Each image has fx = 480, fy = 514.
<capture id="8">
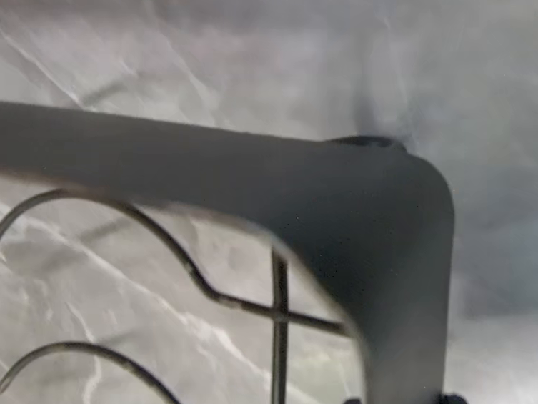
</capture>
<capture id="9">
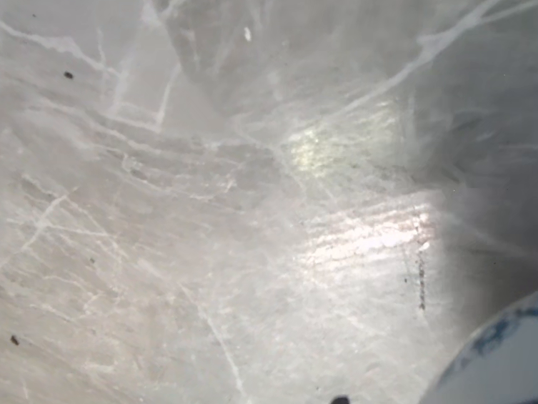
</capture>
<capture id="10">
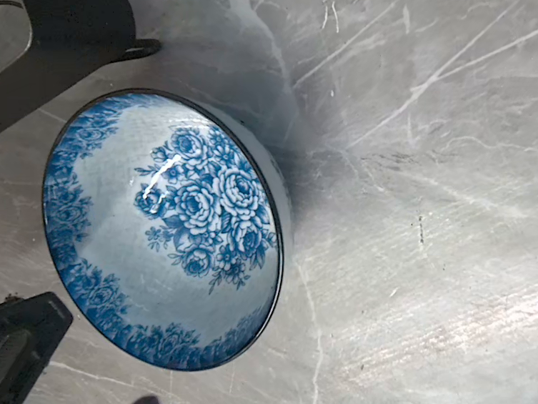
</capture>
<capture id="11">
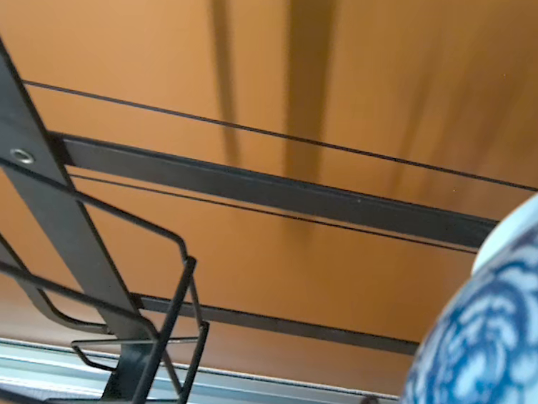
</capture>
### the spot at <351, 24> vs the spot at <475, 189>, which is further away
spot at <475, 189>

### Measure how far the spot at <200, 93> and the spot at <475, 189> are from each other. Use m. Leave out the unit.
0.151

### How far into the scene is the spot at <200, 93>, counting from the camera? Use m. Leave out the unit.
0.247

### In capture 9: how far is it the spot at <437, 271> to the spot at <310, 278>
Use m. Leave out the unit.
0.037

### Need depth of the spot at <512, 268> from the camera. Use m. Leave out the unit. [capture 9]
0.113

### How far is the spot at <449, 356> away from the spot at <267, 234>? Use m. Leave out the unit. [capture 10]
0.110

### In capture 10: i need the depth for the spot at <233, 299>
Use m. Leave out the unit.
0.251

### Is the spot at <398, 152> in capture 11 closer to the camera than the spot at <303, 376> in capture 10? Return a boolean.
True

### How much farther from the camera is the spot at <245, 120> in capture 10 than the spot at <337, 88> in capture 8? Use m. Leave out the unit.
0.147

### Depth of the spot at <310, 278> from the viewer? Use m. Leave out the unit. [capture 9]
0.142

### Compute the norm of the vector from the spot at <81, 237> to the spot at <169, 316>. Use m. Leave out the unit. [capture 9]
0.035

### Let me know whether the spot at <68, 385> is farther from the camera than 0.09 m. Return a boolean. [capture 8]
True

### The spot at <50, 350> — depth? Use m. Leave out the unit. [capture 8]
0.179

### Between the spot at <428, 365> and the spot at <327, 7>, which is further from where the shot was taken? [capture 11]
spot at <327, 7>

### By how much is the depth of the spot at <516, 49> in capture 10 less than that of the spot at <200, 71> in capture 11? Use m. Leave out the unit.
0.050

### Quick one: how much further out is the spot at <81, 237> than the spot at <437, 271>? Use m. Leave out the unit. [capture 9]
0.047

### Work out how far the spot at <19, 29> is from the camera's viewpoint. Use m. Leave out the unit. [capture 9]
0.138

